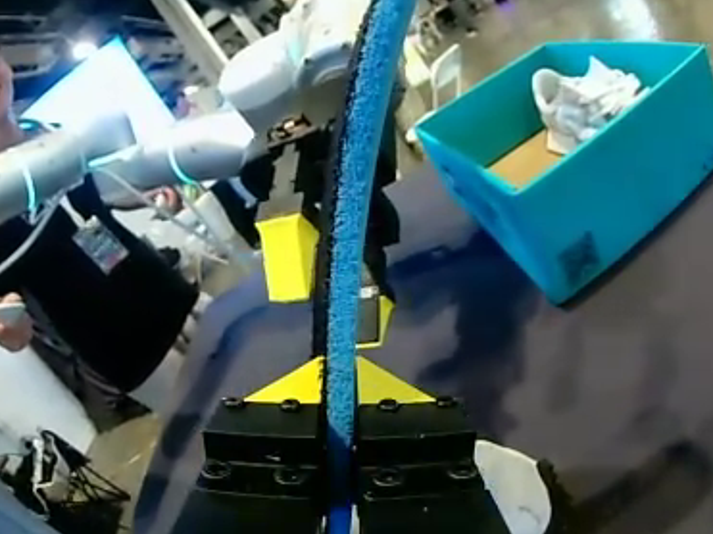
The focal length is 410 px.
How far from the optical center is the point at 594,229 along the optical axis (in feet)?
1.091

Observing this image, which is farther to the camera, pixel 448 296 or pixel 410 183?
pixel 410 183

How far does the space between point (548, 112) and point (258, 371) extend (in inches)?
23.05

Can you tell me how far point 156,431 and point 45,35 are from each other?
6005 millimetres

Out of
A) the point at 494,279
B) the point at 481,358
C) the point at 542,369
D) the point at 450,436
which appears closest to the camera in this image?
the point at 450,436

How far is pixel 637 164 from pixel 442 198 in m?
0.414

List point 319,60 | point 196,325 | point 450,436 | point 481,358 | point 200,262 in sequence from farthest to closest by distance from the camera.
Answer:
1. point 200,262
2. point 196,325
3. point 481,358
4. point 319,60
5. point 450,436

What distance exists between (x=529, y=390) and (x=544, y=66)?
0.548 m

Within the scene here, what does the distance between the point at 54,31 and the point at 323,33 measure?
692.1 centimetres

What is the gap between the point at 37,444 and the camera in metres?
1.483

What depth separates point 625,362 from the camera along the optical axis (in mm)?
279

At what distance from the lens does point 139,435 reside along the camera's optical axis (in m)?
2.310

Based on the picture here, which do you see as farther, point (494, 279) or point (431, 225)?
point (431, 225)

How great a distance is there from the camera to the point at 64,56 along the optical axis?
4591 mm

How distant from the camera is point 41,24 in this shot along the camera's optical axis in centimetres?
389.0

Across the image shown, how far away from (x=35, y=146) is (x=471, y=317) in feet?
2.225

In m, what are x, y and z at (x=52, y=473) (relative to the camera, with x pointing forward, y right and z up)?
(1.395, -1.466, -1.104)

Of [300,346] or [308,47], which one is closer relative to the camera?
[308,47]

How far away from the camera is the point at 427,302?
20.19 inches

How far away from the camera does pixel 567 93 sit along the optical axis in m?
0.438

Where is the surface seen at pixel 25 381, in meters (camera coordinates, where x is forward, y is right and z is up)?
(2.173, -2.404, -0.960)

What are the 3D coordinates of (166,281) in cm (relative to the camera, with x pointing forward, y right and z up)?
(100.4, -50.8, -5.0)

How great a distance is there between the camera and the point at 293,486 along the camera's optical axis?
0.233ft
